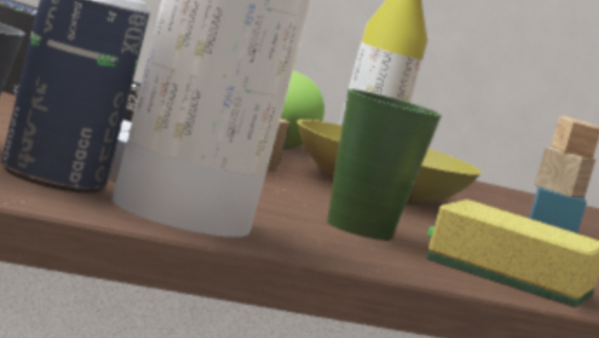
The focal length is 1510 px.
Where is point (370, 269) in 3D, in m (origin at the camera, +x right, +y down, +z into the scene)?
(0.044, 0.063, 0.947)

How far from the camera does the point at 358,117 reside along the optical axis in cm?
104.7

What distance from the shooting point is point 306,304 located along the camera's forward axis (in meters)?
0.91

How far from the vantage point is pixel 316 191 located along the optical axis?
1212mm

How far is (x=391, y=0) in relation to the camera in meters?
1.42

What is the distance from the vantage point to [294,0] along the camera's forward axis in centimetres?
91.5

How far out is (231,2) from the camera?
2.953 ft

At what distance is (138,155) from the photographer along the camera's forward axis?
92.8 cm

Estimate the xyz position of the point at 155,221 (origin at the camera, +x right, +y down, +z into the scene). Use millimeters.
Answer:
(-86, 31, 920)

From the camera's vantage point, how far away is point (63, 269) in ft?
2.83

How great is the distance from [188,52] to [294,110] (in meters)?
0.47

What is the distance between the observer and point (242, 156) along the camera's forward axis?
922mm

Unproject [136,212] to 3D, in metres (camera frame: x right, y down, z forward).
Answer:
(-0.098, 0.026, 0.926)
